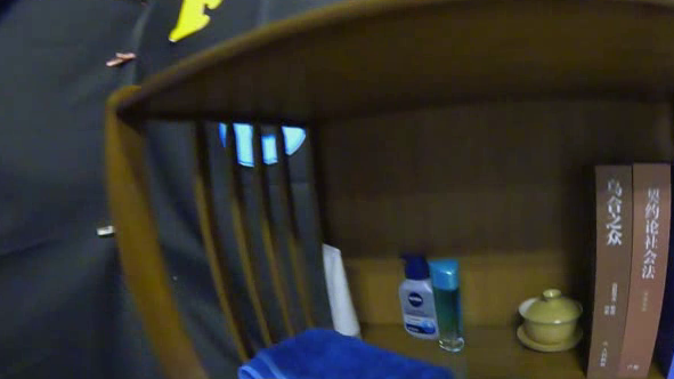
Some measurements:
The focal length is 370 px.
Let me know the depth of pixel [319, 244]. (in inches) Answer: 21.2 inches.
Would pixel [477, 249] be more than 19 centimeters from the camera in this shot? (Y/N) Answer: Y.
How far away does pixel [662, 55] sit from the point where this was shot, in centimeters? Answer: 19.1 centimeters.
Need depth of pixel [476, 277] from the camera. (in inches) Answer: 19.1 inches.
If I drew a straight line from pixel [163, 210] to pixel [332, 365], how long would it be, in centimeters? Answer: 96.9 centimeters.
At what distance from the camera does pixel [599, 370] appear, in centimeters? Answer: 27.5 centimeters.
